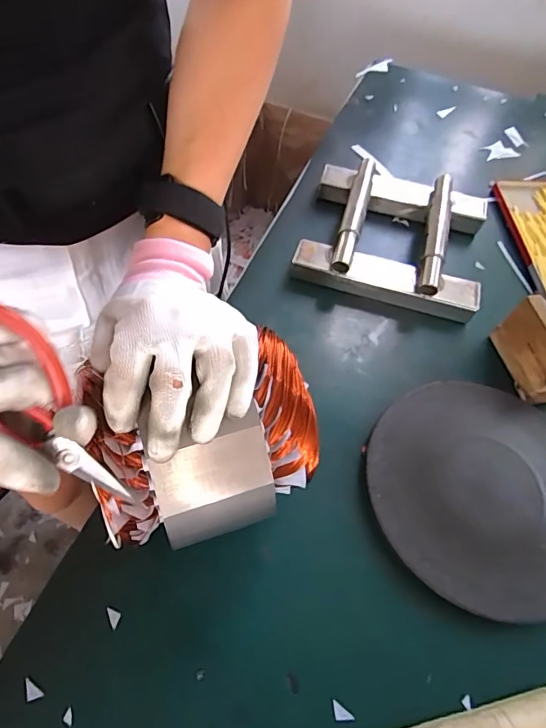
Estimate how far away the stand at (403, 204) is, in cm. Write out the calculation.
Edges: (295, 249), (480, 297)
Physical size ~ 22.2 cm
Size in the image = sqrt((480 - 295)**2 + (297 - 249)**2) = 191 px
Focal length ~ 460 px
Distance from the camera = focal length * physical size / size in the image = 460 * 22.2 / 191 = 53.5 cm
